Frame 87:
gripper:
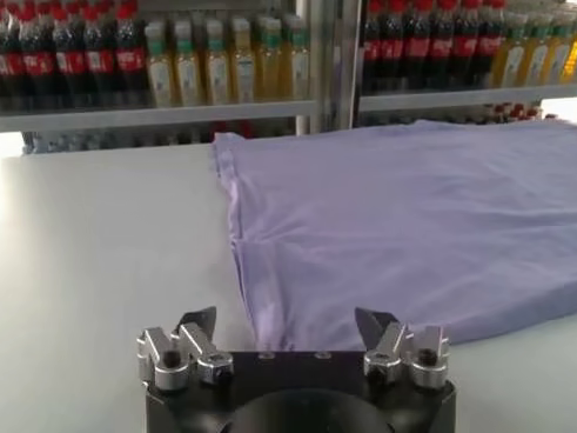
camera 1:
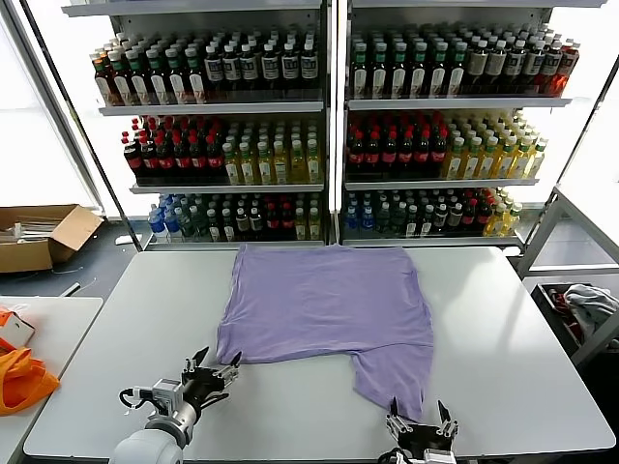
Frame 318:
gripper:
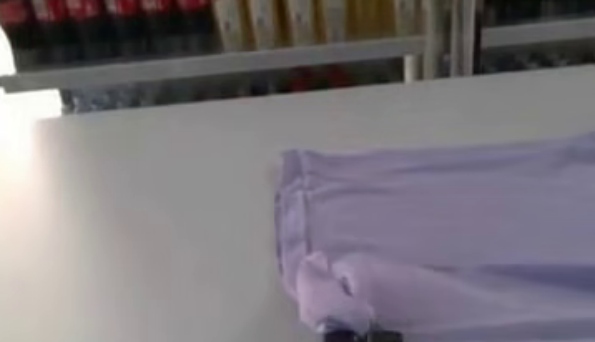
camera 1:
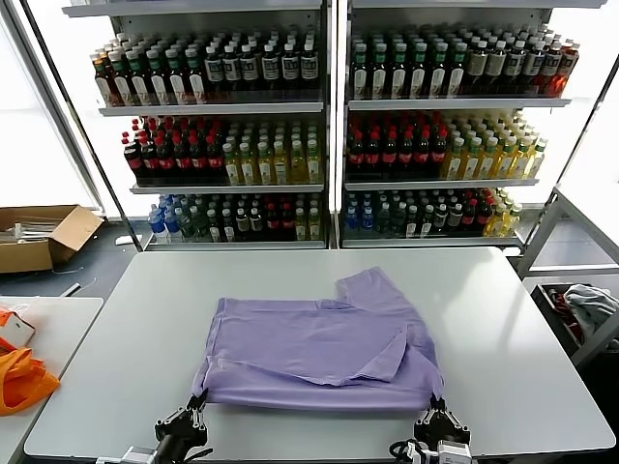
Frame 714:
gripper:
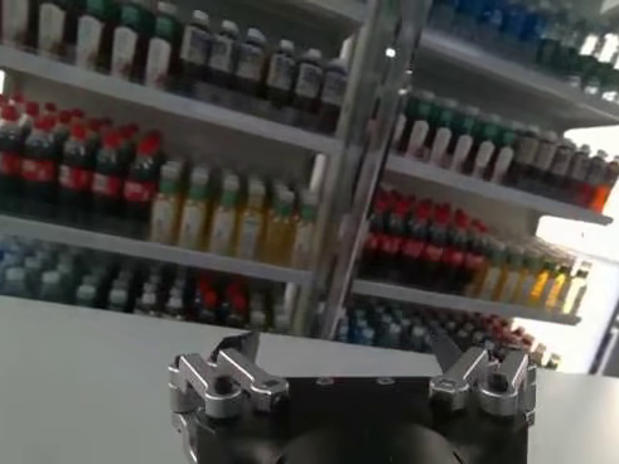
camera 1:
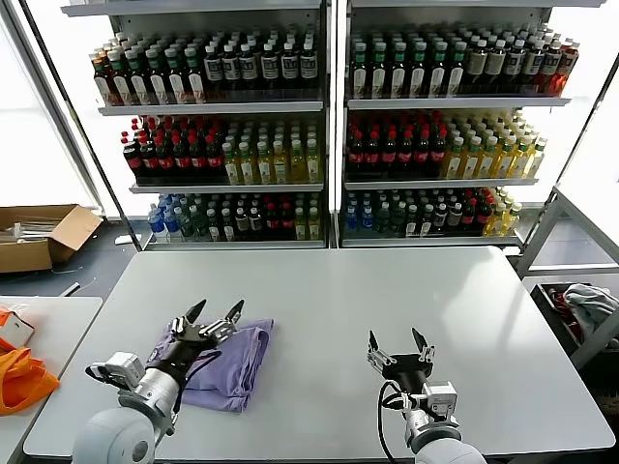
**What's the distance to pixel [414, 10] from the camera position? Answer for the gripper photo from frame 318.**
1.143 metres.

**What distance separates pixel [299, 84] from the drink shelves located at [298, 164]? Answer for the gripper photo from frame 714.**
0.380 metres.

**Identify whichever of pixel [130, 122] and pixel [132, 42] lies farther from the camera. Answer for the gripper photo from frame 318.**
Pixel [132, 42].

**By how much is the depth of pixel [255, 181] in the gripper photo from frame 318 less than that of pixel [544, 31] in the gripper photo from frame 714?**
0.736 metres.

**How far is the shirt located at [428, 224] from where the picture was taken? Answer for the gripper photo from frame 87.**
0.359 metres.

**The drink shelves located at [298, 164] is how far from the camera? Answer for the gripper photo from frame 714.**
1.421 metres.

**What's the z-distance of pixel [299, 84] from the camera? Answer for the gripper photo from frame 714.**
1.072 metres.

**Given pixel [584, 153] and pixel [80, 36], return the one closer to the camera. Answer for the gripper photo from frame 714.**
Pixel [80, 36].

